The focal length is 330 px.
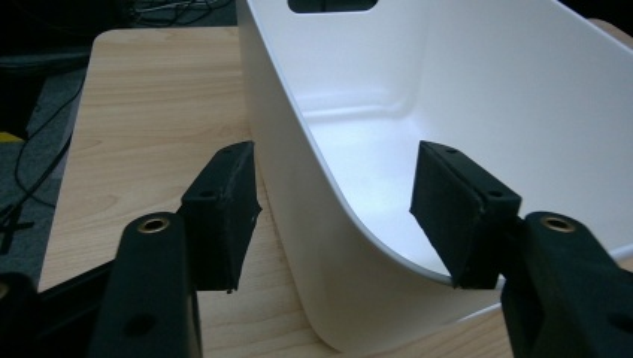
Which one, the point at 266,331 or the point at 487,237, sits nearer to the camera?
the point at 487,237

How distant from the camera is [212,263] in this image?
0.080 meters

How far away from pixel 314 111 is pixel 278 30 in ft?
0.260

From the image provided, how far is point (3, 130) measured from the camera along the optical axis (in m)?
1.149

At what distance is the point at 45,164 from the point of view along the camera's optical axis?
1124 millimetres

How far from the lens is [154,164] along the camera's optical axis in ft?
0.872

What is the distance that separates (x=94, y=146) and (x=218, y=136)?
10.0cm

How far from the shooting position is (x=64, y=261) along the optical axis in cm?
21.1

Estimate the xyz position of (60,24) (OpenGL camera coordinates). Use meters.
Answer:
(-0.938, 0.567, -1.177)

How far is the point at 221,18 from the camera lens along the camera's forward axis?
5.449 feet

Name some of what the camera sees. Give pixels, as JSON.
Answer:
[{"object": "white bin", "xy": [463, 112]}]

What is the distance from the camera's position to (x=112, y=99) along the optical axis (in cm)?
30.5

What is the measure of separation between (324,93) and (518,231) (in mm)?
265

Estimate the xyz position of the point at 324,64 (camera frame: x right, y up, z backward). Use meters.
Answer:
(0.008, 0.108, -0.305)

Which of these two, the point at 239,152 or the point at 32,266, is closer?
the point at 239,152

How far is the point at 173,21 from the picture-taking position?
1571 mm

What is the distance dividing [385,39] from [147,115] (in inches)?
9.14
